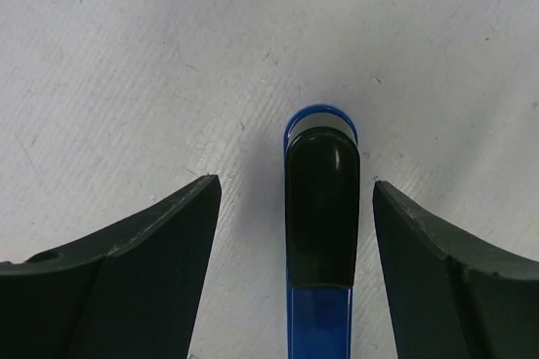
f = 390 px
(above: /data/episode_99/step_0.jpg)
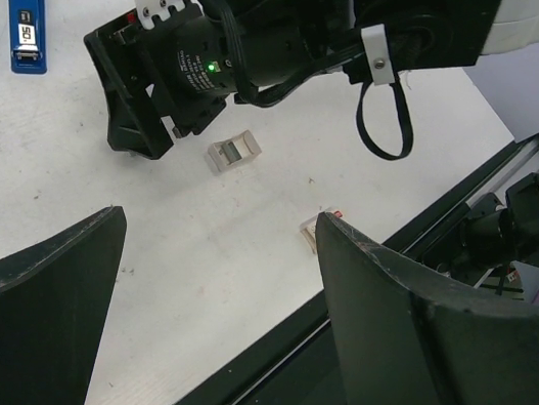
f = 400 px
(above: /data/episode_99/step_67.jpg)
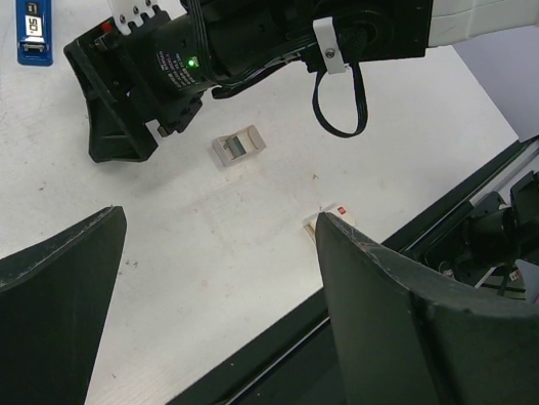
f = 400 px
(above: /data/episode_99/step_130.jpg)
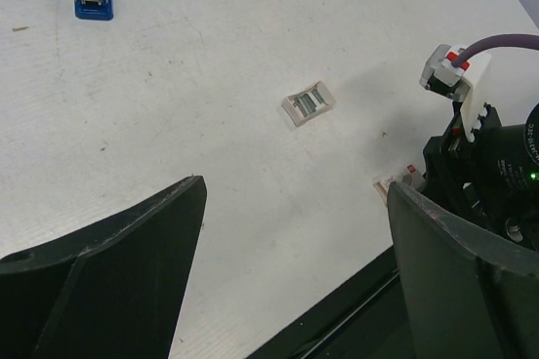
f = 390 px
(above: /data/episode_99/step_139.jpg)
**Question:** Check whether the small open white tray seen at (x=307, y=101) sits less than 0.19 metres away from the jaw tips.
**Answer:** no

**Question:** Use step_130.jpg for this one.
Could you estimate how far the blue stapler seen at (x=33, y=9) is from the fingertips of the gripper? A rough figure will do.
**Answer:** 0.34 metres

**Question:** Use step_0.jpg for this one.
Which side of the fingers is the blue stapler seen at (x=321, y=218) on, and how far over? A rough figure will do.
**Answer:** right 0.01 metres

